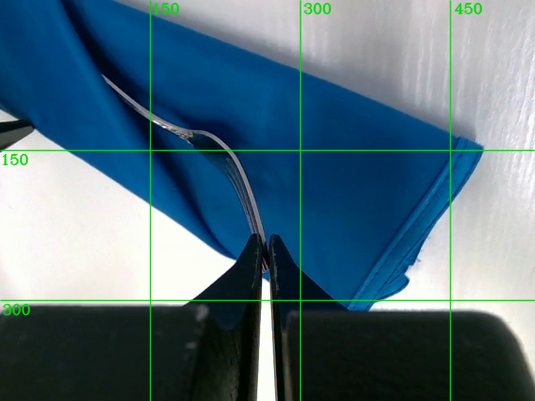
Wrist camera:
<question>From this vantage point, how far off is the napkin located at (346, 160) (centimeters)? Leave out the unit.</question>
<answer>14.6</answer>
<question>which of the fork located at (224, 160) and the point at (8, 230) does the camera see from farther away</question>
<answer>point at (8, 230)</answer>
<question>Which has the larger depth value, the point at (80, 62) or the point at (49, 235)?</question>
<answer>point at (49, 235)</answer>
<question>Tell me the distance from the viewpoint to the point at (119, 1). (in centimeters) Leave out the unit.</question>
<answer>16.5</answer>
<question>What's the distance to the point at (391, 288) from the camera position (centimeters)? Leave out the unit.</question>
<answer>17.3</answer>
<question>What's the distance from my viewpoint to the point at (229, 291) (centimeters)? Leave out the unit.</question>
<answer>8.7</answer>
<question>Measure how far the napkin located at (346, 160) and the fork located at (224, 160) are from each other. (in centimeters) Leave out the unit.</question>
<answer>5.5</answer>
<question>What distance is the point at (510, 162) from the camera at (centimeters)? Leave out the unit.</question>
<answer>13.0</answer>
